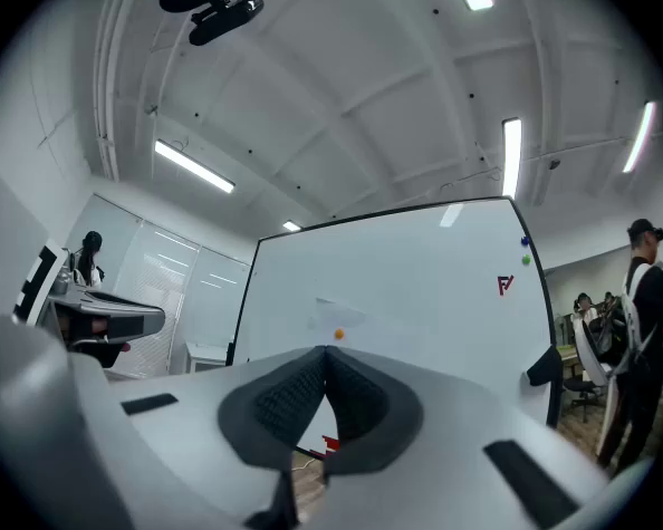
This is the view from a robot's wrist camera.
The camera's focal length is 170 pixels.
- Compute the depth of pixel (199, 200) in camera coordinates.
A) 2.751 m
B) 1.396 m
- A
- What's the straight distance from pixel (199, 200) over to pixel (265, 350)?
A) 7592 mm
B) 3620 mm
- B
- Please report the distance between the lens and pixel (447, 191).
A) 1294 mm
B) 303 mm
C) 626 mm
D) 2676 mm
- D
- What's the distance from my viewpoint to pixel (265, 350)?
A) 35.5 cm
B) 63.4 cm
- B
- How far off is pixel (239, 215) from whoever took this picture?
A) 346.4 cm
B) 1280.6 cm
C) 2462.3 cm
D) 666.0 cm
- A
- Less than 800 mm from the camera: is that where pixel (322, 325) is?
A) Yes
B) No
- A
